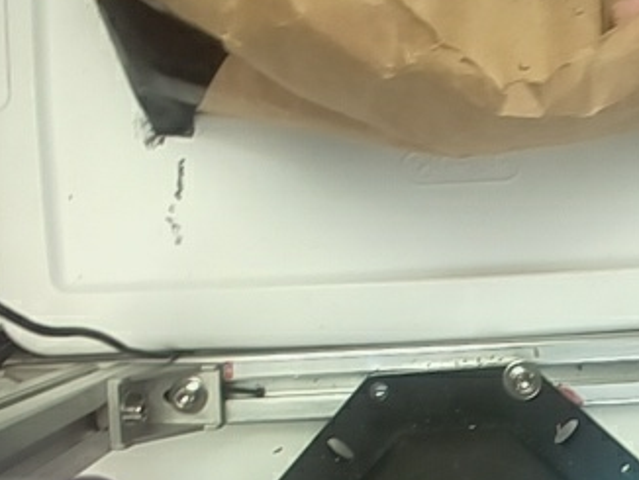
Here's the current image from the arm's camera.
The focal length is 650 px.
[request] Point to a brown paper bag, then give the depth in cm.
[reply] 418,38, 16.1 cm
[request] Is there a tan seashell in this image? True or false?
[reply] false
[request] Please report the distance between the lens and the white tray at 457,234. (Unit: cm)
[reply] roughly 27.3 cm
[request] Estimate depth: the surface at 202,12. (Unit: cm)
[reply] roughly 18.2 cm
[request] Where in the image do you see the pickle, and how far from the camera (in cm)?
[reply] no pickle in view
